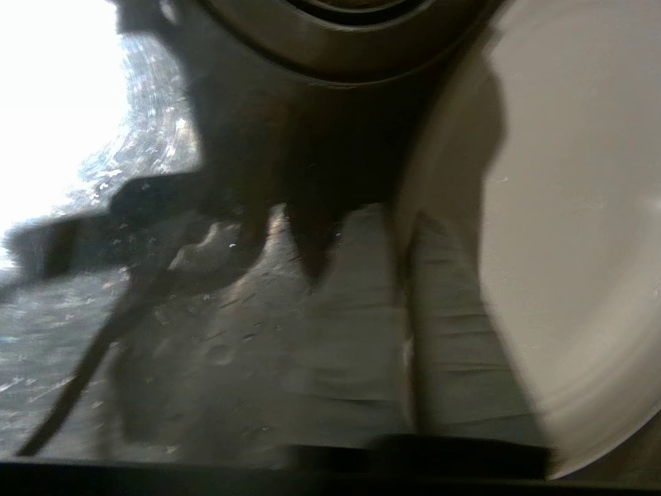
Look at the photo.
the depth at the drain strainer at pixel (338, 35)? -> Maybe 12.6 centimeters.
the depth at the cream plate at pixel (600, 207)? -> Maybe 17.5 centimeters.
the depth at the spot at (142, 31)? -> Maybe 10.9 centimeters.
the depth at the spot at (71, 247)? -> Maybe 12.4 centimeters.
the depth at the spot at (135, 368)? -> Maybe 14.6 centimeters.
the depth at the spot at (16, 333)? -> Maybe 12.6 centimeters.
